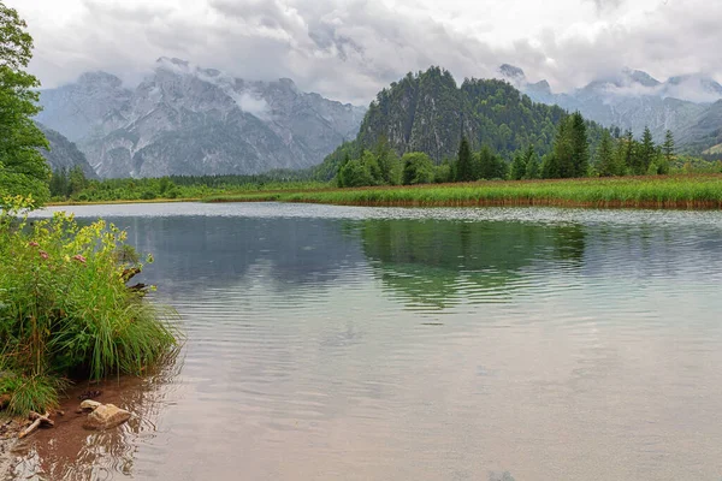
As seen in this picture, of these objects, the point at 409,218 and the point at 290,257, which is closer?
the point at 290,257

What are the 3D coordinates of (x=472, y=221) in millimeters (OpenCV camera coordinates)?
(11142, -1867, 55406)

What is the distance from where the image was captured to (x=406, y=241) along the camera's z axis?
39.7 meters

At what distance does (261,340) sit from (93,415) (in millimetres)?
5411

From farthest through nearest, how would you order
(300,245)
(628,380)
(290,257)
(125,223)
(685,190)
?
(125,223) > (685,190) > (300,245) > (290,257) > (628,380)

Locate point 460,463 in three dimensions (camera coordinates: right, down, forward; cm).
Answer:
(134, 301, 746)

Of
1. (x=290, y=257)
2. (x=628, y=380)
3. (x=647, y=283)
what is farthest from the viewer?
(x=290, y=257)

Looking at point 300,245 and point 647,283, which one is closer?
point 647,283

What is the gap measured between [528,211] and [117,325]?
64.0 metres

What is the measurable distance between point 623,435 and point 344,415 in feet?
14.0

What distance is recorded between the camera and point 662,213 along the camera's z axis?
5741 centimetres

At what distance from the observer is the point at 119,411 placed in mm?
9156

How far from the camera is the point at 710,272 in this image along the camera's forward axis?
23.0 meters

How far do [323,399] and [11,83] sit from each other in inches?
1378

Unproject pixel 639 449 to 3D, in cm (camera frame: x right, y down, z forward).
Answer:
(391, 293, 778)

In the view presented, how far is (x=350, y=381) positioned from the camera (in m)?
10.8

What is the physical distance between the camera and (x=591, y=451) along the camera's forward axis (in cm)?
775

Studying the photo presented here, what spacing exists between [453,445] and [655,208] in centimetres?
6666

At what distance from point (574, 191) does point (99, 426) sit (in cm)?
7196

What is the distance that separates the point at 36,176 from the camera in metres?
36.2

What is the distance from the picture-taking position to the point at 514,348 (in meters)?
13.0

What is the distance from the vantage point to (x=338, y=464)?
748 centimetres

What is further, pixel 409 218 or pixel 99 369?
pixel 409 218
